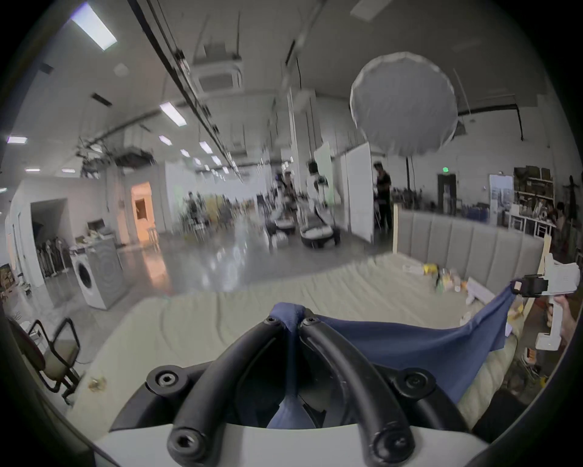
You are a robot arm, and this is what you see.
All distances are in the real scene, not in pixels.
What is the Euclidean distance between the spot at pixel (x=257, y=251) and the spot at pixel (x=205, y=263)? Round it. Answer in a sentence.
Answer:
My estimate is 3 ft.
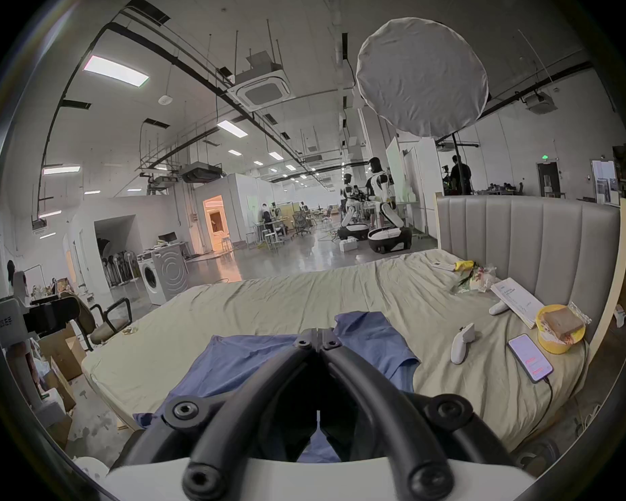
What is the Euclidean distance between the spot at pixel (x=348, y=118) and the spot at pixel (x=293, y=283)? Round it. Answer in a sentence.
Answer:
My estimate is 24 ft.
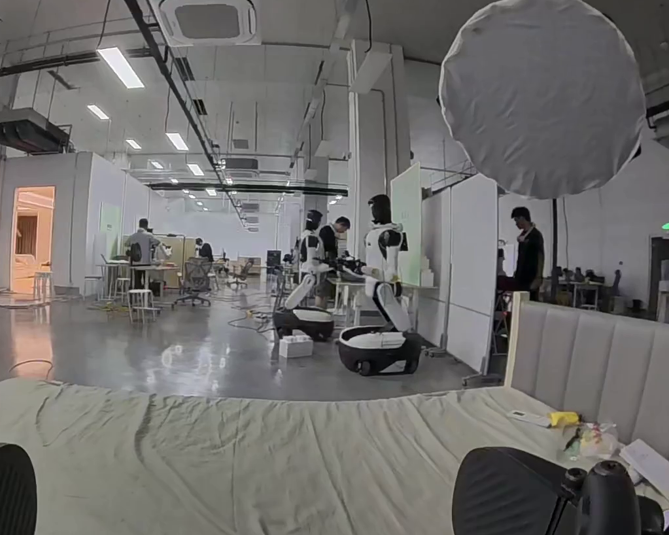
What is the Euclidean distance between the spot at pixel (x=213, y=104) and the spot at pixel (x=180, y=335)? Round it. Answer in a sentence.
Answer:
My estimate is 19 ft.
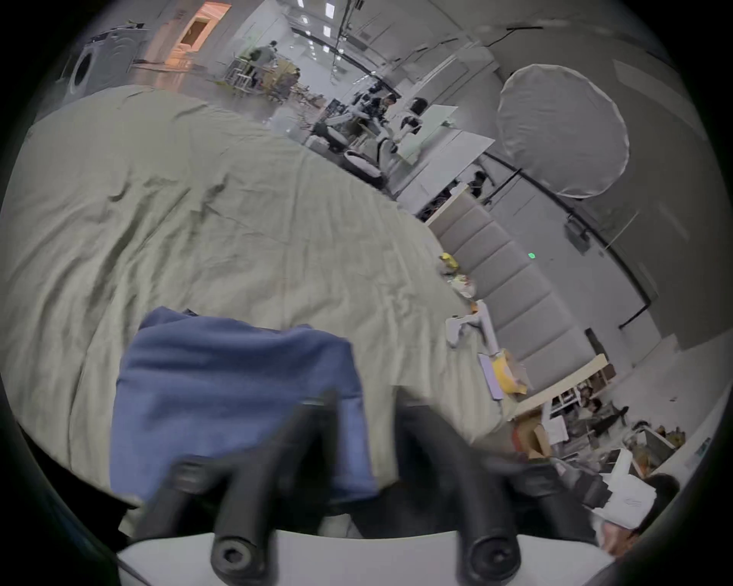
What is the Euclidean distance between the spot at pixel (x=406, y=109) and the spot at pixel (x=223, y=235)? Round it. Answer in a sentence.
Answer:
My estimate is 10 ft.
